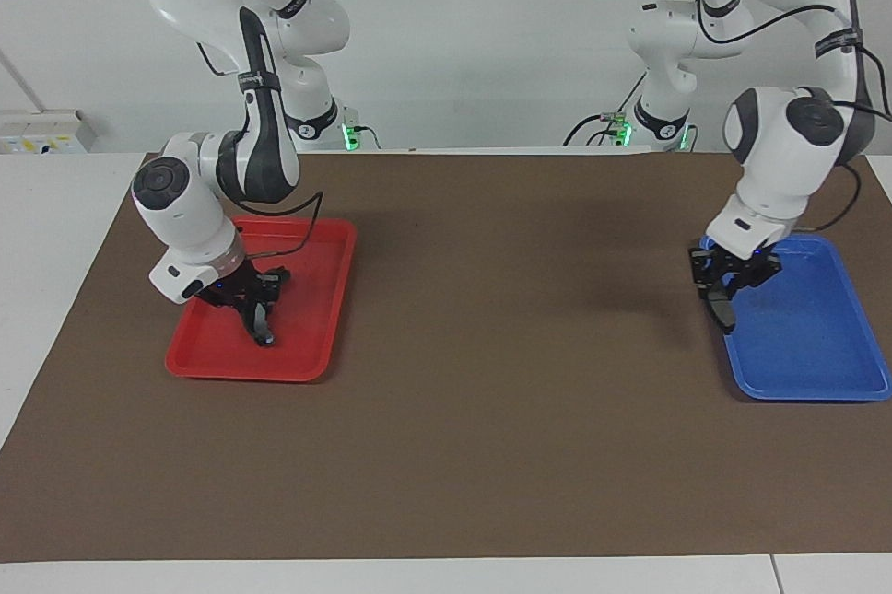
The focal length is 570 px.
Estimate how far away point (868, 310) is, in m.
1.014
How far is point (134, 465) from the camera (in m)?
0.843
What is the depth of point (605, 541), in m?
0.794
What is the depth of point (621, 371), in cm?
95.0
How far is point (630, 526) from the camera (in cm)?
80.8
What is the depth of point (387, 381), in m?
0.932
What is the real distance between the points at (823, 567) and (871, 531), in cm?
9.6
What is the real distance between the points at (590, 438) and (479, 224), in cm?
46.7
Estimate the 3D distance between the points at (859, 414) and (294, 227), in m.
1.040
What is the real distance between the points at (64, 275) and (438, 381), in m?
0.726
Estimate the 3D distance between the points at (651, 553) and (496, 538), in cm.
21.7
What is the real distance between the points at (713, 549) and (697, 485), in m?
0.086
